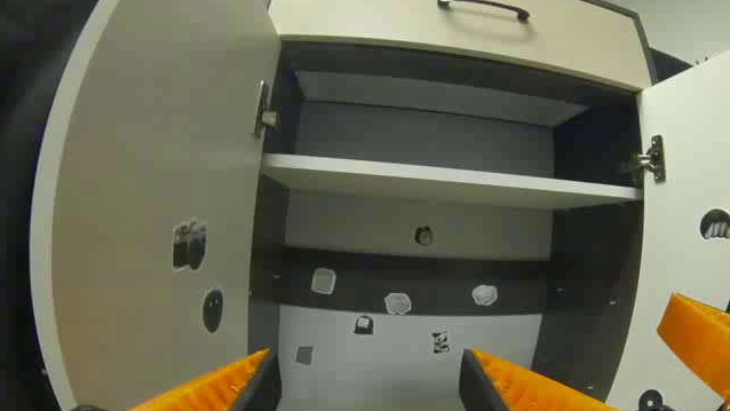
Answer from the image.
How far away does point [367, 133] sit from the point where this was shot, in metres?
0.603

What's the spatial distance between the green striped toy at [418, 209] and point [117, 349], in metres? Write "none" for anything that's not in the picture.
none

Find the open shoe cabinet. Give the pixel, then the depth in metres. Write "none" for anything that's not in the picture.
[443, 183], 0.381 m

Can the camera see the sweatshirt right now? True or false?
False

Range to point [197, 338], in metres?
0.220

